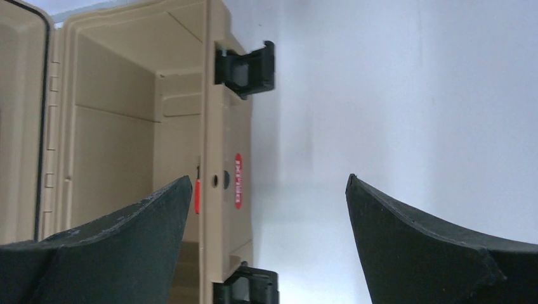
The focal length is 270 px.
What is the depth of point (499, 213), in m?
0.351
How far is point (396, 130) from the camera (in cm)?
39.6
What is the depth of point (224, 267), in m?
0.282
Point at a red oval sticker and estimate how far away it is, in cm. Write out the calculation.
Position in the image: (238, 155)
Edges: (238, 153), (238, 209)
Apparent span = 209 - 153 = 56 px
Real span: about 8.0 cm
Depth = focal length * real span / apparent span = 270 * 8.0 / 56 = 38.6 cm
